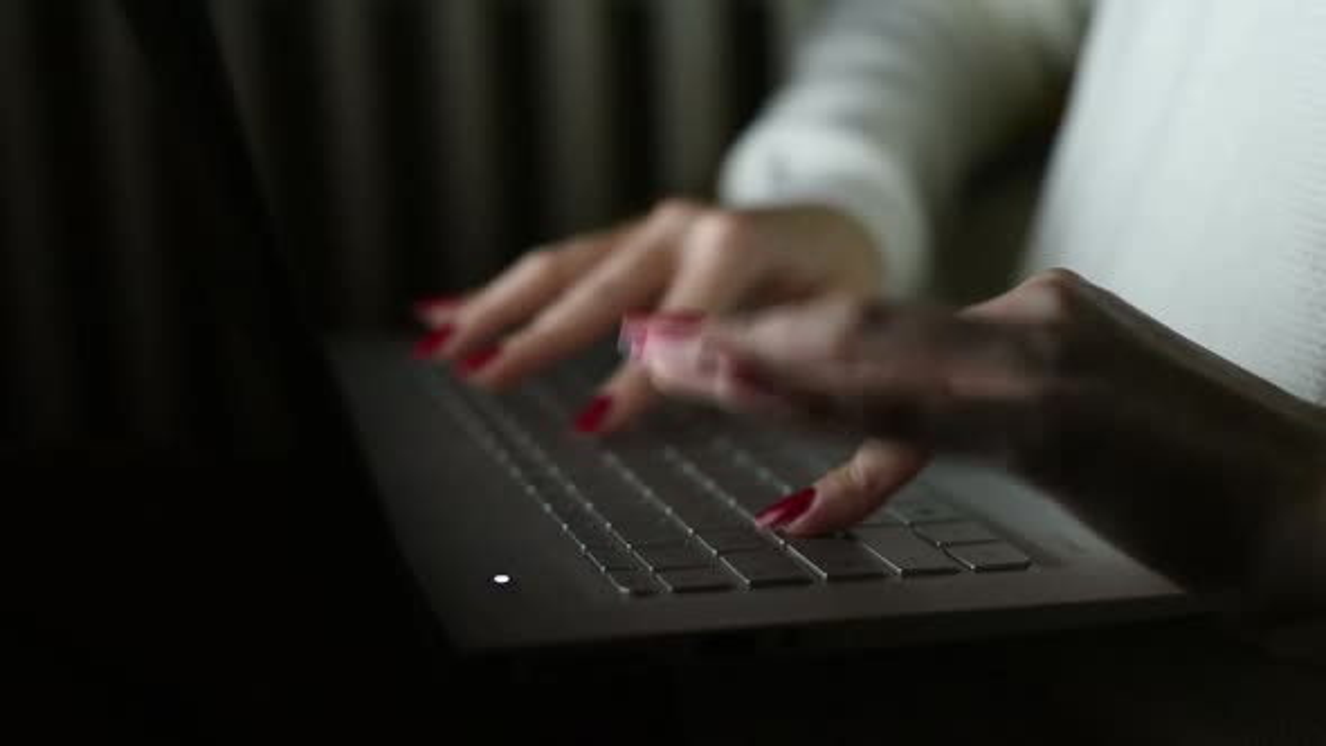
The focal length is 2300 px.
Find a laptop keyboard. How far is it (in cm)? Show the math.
Location: (704, 499)
Edge pixels: (430, 387), (1028, 567)
Apparent span = √((1028 - 430)² + (567 - 387)²) = 625 px
Physical span ≈ 25.0 cm
Depth = focal length · physical span / apparent span = 2300 · 25.0 / 625 = 92.0 cm
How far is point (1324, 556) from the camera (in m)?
0.731
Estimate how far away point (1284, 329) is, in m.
0.817
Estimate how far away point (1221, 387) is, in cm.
71.5
